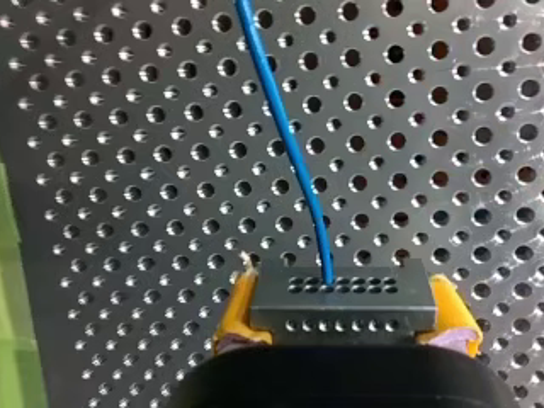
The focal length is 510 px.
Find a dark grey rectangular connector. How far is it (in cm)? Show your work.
Position in the image: (374, 308)
Edge pixels: (252, 304), (434, 302)
Size in pixels = sqrt((434 - 252)^2 + (304 - 302)^2) = 182 px
True size ≈ 4.0 cm
Depth = focal length * true size / size in pixels = 510 * 4.0 / 182 = 11.2 cm
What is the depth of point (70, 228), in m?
0.286
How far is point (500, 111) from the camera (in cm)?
24.1
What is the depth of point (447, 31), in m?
0.232
